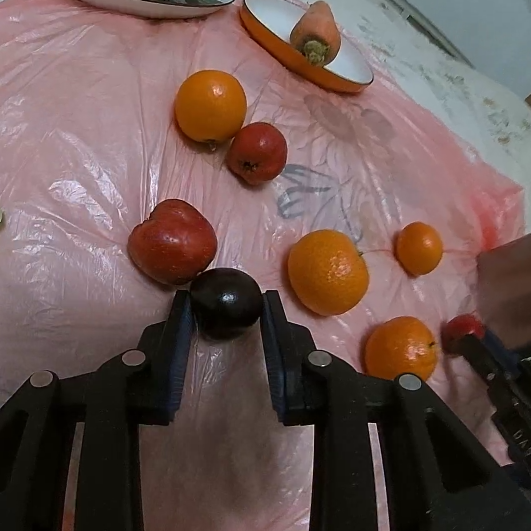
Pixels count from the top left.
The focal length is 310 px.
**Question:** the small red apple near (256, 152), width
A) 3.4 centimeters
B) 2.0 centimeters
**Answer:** A) 3.4 centimeters

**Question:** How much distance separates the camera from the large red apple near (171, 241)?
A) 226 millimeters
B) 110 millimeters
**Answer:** B) 110 millimeters

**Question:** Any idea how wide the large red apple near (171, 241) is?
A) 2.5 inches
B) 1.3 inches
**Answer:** B) 1.3 inches

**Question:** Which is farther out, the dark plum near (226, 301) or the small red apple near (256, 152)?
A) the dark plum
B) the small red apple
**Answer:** B) the small red apple

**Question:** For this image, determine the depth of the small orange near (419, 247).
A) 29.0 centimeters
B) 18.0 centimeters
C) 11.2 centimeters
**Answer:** B) 18.0 centimeters

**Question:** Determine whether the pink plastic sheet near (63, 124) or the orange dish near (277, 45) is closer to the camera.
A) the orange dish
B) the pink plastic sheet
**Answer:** B) the pink plastic sheet

